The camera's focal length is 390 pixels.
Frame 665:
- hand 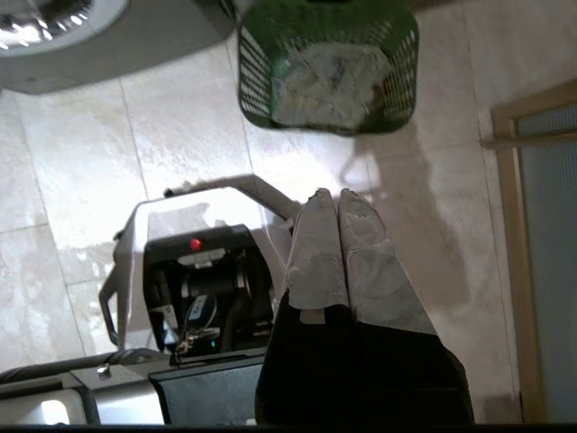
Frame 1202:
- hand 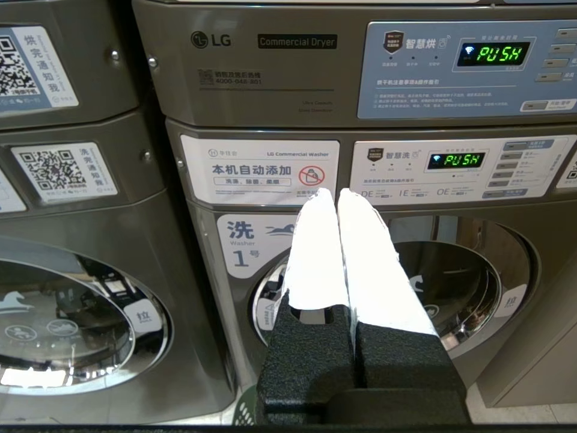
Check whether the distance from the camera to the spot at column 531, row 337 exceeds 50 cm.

Yes.

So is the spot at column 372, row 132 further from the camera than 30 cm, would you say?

Yes.

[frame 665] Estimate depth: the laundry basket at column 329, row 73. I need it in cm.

101 cm.

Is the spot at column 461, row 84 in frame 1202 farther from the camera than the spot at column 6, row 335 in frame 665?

No.

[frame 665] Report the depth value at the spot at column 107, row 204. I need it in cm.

127 cm.

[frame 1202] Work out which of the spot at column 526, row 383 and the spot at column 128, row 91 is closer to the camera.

The spot at column 128, row 91.

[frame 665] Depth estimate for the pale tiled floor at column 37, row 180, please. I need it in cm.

128 cm.

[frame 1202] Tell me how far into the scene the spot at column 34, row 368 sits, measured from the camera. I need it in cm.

86 cm.

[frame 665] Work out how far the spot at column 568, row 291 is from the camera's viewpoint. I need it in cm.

85 cm.

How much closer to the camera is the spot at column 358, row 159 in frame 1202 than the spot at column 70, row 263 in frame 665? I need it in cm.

84 cm.

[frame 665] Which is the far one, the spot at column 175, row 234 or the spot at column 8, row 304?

The spot at column 8, row 304.

